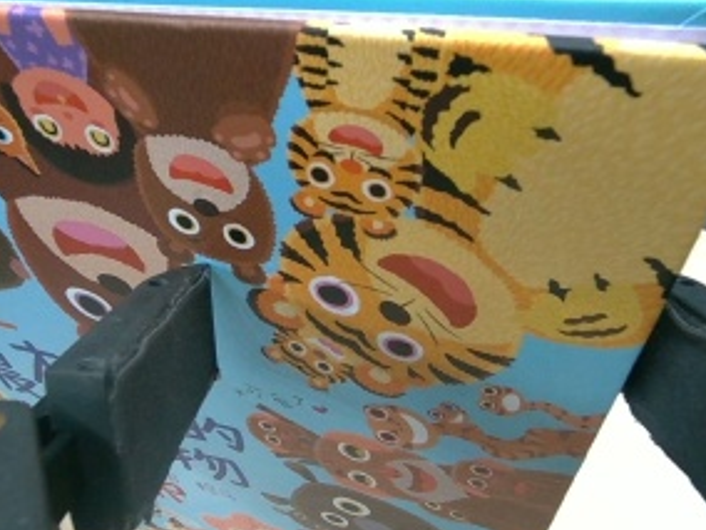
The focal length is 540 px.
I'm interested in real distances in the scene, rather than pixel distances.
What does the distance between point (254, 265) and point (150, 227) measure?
0.019 m

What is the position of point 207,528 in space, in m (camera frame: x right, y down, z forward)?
(-0.059, 0.106, 0.220)

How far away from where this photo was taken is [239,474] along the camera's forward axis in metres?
0.170

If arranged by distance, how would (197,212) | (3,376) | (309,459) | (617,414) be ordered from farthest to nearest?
(617,414)
(3,376)
(309,459)
(197,212)

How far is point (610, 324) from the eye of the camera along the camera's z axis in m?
0.074

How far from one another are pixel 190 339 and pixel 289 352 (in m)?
0.025

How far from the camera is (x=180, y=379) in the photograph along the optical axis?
3.05 inches

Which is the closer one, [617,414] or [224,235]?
[224,235]

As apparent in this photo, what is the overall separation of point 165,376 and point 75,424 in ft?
0.043

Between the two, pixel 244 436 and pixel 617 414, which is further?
pixel 617 414

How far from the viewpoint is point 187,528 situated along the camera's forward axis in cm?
22.8

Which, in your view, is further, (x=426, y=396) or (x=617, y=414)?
(x=617, y=414)

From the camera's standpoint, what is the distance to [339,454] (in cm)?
13.1

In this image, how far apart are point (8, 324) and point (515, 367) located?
140 mm

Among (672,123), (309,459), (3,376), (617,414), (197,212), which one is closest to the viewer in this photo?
(672,123)

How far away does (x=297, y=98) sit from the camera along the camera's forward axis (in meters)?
0.066

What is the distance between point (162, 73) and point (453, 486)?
10.3 centimetres

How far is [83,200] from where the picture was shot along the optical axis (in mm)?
92

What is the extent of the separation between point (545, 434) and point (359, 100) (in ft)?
0.220

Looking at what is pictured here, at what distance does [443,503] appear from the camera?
13.4 cm

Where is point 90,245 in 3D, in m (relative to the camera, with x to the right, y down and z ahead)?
(-0.048, -0.004, 0.100)

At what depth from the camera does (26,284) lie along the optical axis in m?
0.126

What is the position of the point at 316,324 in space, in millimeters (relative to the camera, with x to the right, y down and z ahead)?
(-6, 10, 93)
